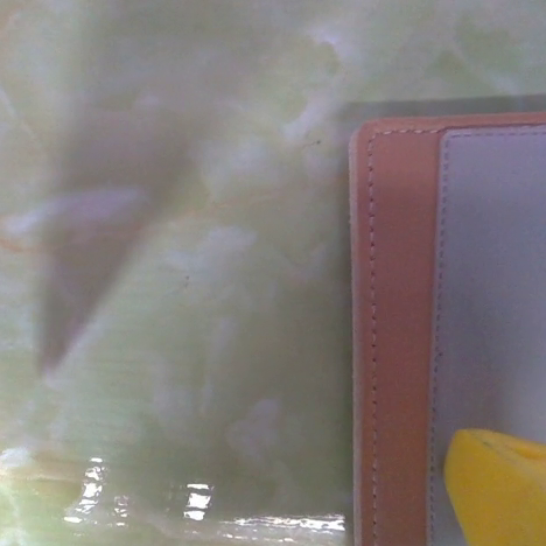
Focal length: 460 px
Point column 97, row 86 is 0 millimetres above the table.
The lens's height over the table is 99 millimetres.
